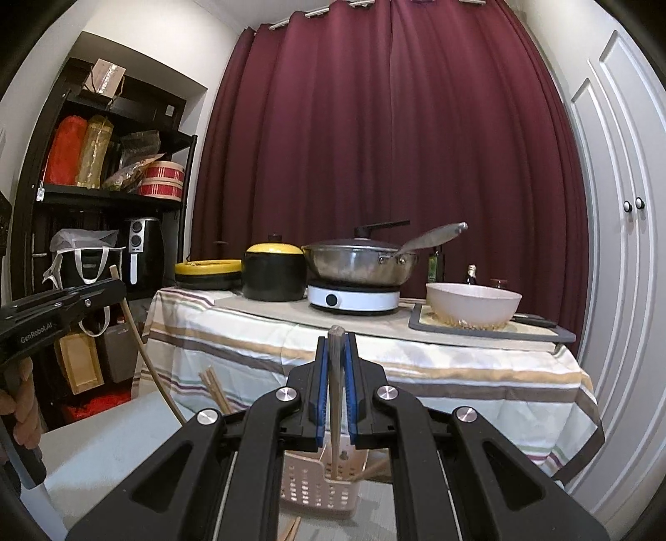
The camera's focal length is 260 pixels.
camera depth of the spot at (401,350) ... 0.472 m
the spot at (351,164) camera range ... 0.987 m
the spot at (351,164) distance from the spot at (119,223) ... 1.070 m
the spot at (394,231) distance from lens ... 0.922 m
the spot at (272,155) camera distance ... 1.063 m
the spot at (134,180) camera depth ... 0.754 m
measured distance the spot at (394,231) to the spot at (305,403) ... 0.904 m
